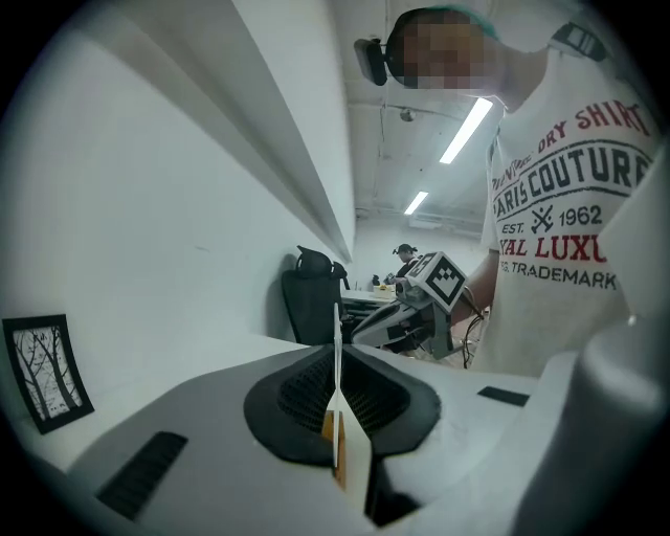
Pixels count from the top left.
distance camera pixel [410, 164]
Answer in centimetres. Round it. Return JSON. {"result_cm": 252}
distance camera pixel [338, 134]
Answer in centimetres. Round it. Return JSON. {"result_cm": 114}
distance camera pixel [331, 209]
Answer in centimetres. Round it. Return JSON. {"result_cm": 117}
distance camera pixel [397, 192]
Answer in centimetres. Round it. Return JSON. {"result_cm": 351}
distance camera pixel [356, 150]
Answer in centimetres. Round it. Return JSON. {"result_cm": 235}
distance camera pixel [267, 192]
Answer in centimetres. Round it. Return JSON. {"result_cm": 61}
